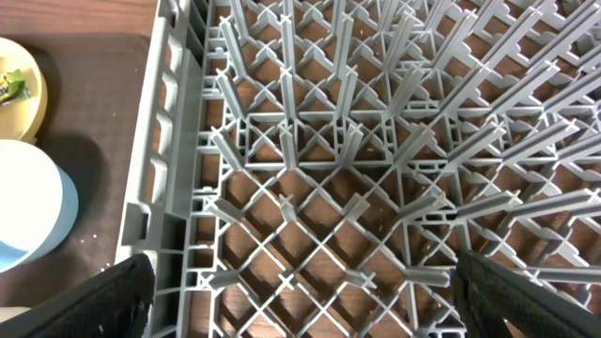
the spot at pixel x=364, y=278 vs the spot at pixel x=545, y=222 farther - the spot at pixel x=545, y=222
camera depth of the spot at pixel x=70, y=170 - 32cm
the spot at pixel x=446, y=108 camera depth - 30cm
more distant: the spot at pixel x=318, y=228 or the spot at pixel x=382, y=29 - the spot at pixel x=382, y=29
depth reading for the spot at pixel x=382, y=84 - 33cm
Distance (the spot at pixel x=382, y=84, the spot at pixel x=382, y=29) - 7cm
